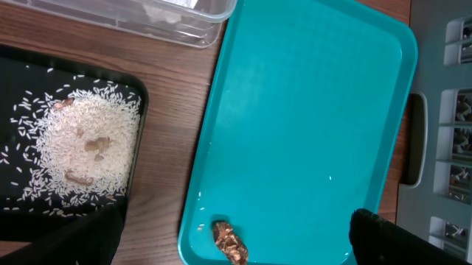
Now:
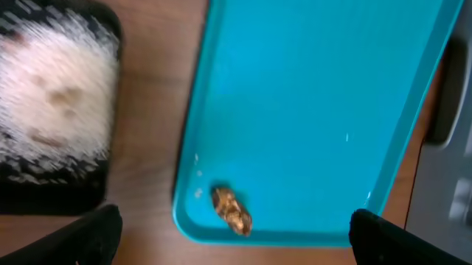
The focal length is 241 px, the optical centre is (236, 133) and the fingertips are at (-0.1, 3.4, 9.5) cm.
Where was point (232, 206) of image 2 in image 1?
[230, 238]
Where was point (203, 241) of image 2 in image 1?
out of view
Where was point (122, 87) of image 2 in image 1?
[141, 135]
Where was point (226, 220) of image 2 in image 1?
[225, 251]
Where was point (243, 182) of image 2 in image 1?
[240, 218]
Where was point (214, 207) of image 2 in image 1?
[214, 240]
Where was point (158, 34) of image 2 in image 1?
[173, 93]
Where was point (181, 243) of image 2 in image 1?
out of view
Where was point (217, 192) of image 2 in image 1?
[217, 225]
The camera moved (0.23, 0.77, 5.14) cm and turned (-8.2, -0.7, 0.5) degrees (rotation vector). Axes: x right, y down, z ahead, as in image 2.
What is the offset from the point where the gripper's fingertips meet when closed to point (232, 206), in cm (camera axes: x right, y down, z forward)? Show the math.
Match in image 1: (230, 238)
Lens distortion: small
With the camera's turn undone = (230, 238) rotated by (8.2, 0.7, -0.5) degrees = (234, 199)
Parallax in y = 199 − 206 = -7 px, too small to triangulate
Depth ≈ 27.5 cm
Right of the camera = (x − centre x) × depth / focal length = (232 − 236) × 27.5 / 241 = -0.5 cm
Down from the camera = (y − centre y) × depth / focal length = (206 − 133) × 27.5 / 241 = 8.3 cm
From the fingertips = (right, down, depth) − fingertips = (-0.5, 8.3, 27.5) − (-0.1, 3.4, 9.5) = (-0.4, 4.9, 18.0) cm
Would the fingertips close on that exact spot? no
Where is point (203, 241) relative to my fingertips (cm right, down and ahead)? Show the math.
Match in image 1: out of view, so can't triangulate
Depth ≈ 28.2 cm
Right of the camera ≈ -4.0 cm
Down from the camera ≈ 12.8 cm
From the fingertips = (right, down, depth) − fingertips = (-4.0, 12.8, 28.2) − (-0.1, 3.4, 9.5) = (-3.9, 9.4, 18.7) cm
Would the fingertips close on that exact spot? no
